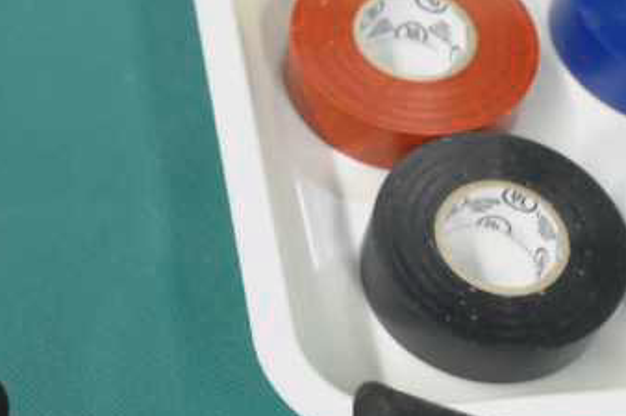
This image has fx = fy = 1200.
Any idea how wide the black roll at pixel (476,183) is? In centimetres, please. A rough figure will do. 7 centimetres
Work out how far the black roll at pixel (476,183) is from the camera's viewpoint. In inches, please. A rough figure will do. 13 inches
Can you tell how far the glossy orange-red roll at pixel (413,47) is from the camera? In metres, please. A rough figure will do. 0.38 metres
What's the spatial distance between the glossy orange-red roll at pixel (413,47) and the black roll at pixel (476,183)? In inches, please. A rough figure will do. 3 inches
